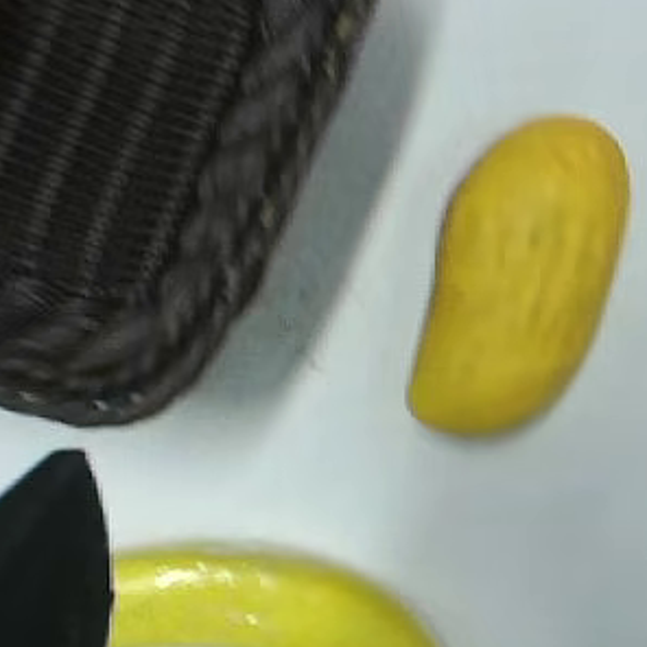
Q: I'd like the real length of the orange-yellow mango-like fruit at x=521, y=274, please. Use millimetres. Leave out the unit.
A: 106
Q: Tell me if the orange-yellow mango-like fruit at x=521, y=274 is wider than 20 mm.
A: yes
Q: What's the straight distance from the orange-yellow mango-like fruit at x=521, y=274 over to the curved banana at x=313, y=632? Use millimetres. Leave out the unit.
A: 131
